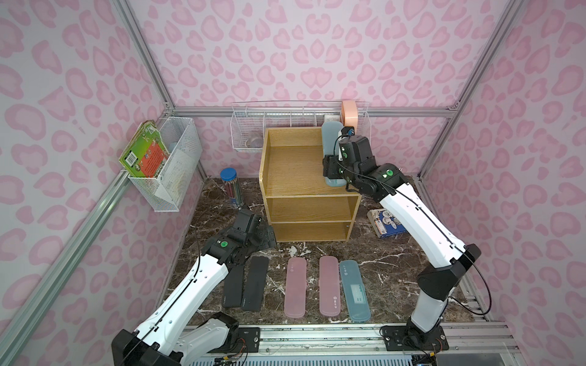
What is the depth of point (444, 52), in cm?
82.7
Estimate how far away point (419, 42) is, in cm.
80.6
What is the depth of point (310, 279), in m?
0.88
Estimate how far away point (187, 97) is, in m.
0.95
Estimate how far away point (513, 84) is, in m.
0.75
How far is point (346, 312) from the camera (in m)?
0.80
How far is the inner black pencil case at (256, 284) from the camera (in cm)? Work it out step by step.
Opposite edges: (250, 311), (261, 258)
Actual size ≈ 19.9 cm
Size in the image = √((261 − 250)² + (311 − 258)²) = 54 px
Focal length ≈ 230 px
Depth = focal length × actual size / size in the image = 230 × 19.9 / 54 = 84.8 cm
